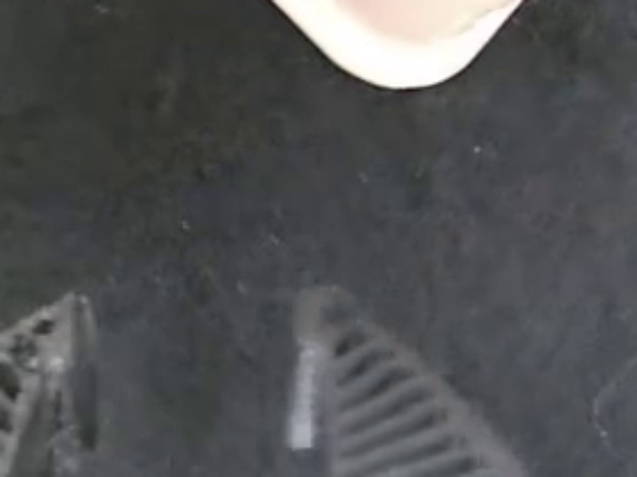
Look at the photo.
1. Quick one: depth of the spot at (227,138)? Reply in plain English.
That's 16.7 centimeters.
2. Looking at this photo, what's the depth of the spot at (380,208)? Reply in plain English.
I'd estimate 17.4 centimeters.
3. How far away from the viewer does the spot at (478,190) sit? Reply in plain English.
It's 18.1 centimeters away.
